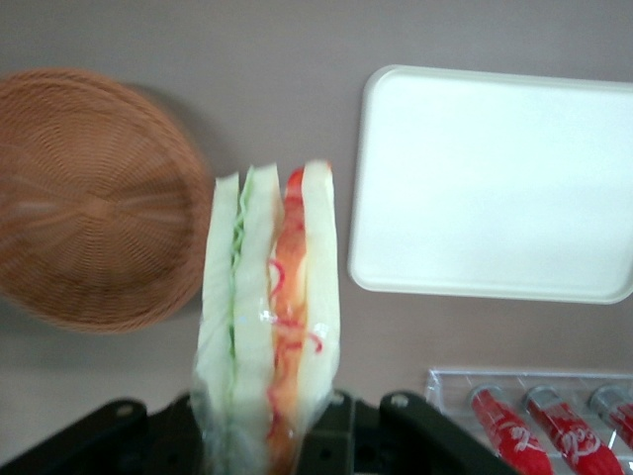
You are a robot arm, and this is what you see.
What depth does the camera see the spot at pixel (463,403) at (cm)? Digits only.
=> 54.6
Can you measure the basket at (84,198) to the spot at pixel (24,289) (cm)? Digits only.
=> 12.8
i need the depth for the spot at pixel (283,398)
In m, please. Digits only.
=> 0.107
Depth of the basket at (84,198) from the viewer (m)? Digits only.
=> 0.456
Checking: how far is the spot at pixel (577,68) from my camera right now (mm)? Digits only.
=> 423
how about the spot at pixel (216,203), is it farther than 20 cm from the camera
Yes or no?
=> no
